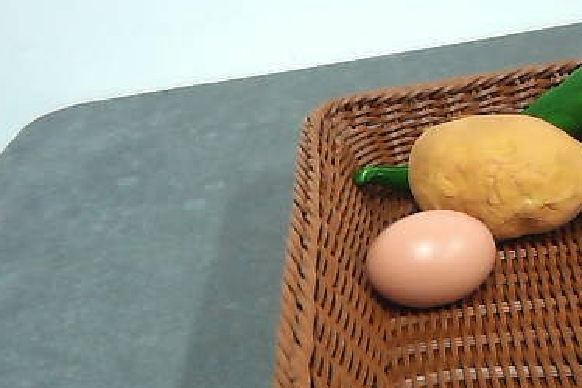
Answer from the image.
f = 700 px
Question: 1.3 inches wide hole, the egg pass or not
Answer: no

